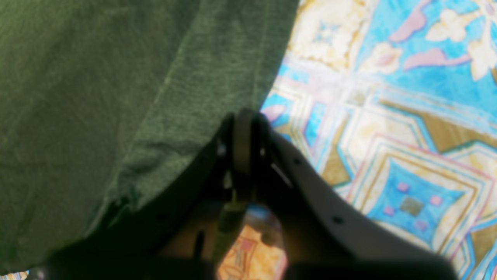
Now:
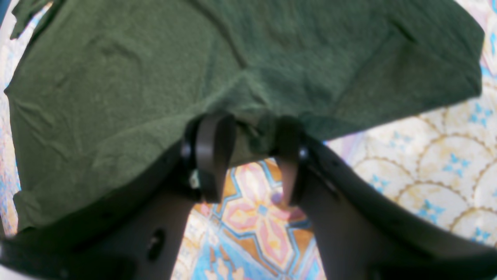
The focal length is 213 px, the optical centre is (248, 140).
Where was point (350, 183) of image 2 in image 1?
on the gripper
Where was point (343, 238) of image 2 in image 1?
on the gripper
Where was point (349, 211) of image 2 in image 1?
on the gripper
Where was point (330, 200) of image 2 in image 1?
on the gripper
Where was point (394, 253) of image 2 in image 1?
on the gripper
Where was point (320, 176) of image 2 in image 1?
on the gripper
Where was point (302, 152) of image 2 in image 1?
on the gripper
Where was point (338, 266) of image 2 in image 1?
on the gripper
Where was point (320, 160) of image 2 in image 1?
on the gripper
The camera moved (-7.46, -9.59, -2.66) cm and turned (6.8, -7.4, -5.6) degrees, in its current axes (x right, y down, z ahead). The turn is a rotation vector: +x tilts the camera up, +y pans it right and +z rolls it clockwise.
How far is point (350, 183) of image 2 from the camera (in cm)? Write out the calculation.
Match in image 1: it moves with the camera, so can't triangulate
Estimated depth ≈ 6.8 cm
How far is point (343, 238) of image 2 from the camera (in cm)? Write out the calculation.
Match in image 1: it moves with the camera, so can't triangulate
Estimated depth ≈ 6.8 cm
